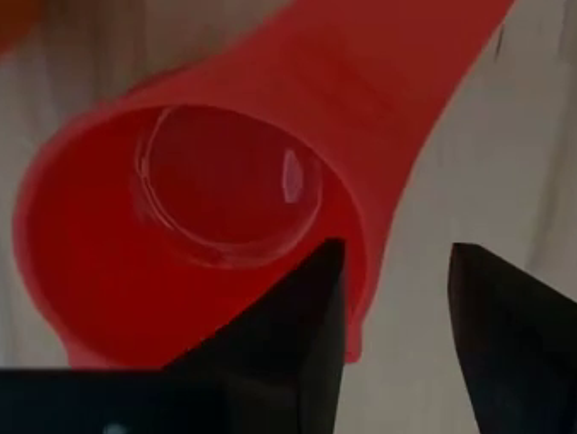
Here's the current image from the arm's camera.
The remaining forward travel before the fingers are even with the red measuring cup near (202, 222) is 4.5 cm.
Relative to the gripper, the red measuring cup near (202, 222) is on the left.
